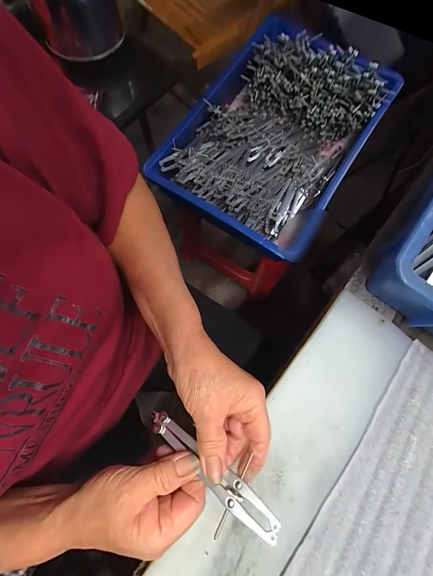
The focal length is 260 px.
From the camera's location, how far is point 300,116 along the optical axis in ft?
1.639

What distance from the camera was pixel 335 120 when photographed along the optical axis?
48.6cm

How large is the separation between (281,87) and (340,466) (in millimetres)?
596

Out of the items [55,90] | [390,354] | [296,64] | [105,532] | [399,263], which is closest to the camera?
[55,90]

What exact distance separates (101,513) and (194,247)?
2.822 feet

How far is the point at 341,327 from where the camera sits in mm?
268

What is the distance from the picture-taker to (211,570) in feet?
0.736

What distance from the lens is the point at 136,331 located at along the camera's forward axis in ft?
0.949

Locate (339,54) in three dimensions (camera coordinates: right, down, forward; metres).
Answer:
(0.203, -0.386, 0.433)

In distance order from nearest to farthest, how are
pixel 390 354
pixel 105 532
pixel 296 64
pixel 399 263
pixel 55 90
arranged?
pixel 55 90
pixel 105 532
pixel 399 263
pixel 390 354
pixel 296 64

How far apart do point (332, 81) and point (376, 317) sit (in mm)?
428

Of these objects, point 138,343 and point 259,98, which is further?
point 259,98

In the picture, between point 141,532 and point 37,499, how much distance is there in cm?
10.2

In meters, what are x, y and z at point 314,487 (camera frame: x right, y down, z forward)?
(0.090, 0.184, 0.241)

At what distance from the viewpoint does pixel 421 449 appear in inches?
10.12

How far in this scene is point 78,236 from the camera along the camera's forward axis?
0.204m

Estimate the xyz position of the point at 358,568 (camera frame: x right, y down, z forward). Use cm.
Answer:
(12.7, 25.1, 23.4)

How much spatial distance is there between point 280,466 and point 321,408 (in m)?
0.067

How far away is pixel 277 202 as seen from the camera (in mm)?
423

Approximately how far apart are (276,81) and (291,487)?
0.606m

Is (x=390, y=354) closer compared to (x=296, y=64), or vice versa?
(x=390, y=354)

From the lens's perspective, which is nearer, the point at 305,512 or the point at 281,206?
the point at 305,512

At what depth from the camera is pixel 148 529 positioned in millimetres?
179
